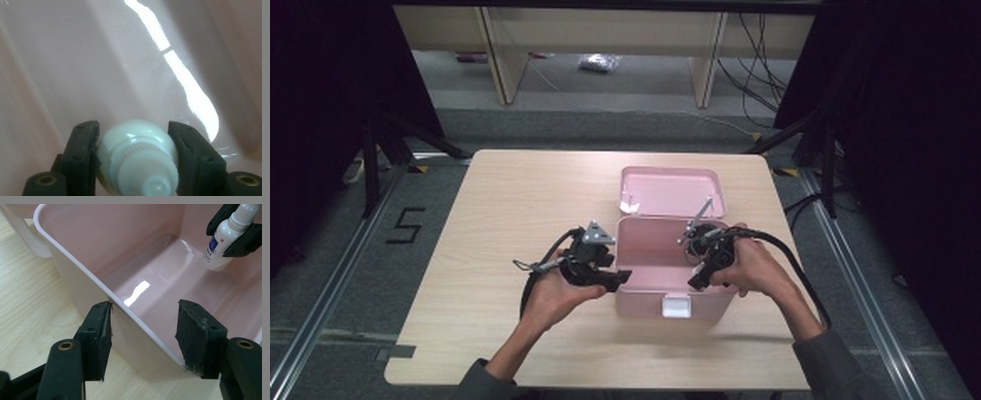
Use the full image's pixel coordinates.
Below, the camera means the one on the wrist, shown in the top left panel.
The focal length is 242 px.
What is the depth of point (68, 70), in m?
0.184
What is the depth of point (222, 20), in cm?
17.0
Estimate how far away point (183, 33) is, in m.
0.178
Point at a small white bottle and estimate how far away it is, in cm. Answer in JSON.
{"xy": [138, 162], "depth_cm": 7.5}
